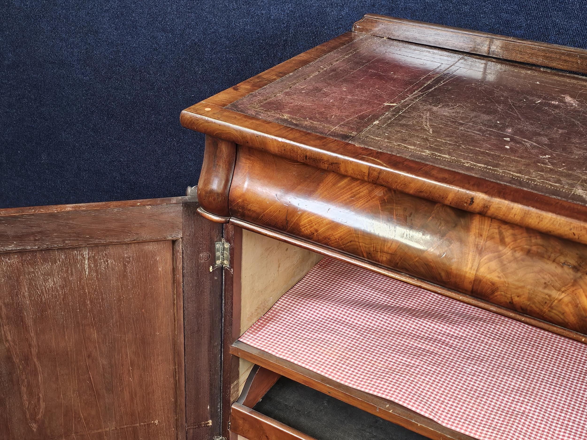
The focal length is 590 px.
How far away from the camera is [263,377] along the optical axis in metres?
1.41

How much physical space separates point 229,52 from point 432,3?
61cm

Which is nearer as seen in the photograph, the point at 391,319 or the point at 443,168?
the point at 443,168

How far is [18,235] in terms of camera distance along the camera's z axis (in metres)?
1.09

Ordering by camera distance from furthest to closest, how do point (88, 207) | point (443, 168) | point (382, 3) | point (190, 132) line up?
point (190, 132) > point (382, 3) > point (88, 207) > point (443, 168)

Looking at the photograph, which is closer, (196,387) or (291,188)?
(291,188)

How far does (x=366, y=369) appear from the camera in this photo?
4.12ft

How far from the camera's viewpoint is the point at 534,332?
142cm

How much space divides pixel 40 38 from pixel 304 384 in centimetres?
144

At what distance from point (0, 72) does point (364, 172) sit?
65.7 inches

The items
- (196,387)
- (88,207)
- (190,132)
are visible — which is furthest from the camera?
(190,132)

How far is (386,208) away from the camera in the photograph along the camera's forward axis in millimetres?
935

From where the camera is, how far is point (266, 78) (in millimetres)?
1156

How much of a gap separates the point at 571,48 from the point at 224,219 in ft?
2.71

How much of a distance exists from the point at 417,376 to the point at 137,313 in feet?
1.99

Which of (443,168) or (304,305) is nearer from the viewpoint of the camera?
(443,168)

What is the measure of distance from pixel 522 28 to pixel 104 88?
128cm

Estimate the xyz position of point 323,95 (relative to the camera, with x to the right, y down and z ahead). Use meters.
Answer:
(0.06, -0.23, 1.09)

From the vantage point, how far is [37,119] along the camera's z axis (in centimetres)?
207

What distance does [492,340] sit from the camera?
137cm

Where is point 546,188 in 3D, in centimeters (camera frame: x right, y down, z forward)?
(35, -4, 82)

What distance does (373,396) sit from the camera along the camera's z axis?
3.93ft

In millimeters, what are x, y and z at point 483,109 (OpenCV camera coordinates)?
(340, -198, 1053)
